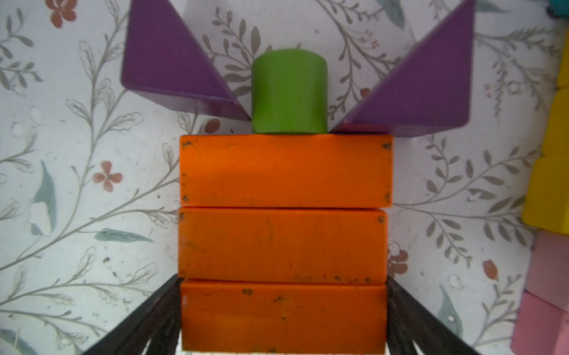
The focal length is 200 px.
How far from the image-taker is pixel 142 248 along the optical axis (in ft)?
0.33

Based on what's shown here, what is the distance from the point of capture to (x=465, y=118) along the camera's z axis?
6.6 centimetres

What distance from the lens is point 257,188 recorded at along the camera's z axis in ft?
0.27

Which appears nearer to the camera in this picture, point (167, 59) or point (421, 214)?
point (167, 59)

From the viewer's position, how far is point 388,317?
3.36 inches

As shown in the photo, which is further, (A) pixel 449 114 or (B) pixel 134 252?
(B) pixel 134 252

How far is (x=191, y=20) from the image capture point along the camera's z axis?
0.313 ft

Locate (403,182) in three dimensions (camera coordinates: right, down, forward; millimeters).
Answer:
(59, 4, 96)

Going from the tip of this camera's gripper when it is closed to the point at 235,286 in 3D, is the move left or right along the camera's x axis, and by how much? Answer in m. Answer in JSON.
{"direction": "left", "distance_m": 0.020}

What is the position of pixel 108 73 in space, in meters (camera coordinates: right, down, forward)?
(-0.085, -0.046, 0.098)

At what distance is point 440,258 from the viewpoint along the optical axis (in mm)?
97

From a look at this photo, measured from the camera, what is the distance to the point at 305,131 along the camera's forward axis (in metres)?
0.08

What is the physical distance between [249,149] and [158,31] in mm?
48

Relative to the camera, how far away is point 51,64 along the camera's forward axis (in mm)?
98

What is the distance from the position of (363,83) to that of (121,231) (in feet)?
0.45

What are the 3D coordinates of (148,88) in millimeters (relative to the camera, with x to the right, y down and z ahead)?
(-46, -27, 68)

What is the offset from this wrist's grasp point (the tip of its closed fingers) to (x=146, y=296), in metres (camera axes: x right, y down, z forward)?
(-0.070, 0.008, 0.006)

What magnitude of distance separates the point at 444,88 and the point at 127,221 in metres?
0.14

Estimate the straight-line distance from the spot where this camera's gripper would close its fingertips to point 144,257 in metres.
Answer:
0.07

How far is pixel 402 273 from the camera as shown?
9.8cm

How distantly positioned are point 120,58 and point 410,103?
129 mm

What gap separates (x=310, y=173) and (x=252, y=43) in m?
0.07

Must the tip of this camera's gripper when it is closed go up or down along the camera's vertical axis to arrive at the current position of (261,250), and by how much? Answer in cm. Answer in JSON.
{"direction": "up", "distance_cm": 2.1}

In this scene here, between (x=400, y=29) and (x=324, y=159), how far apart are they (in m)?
0.07
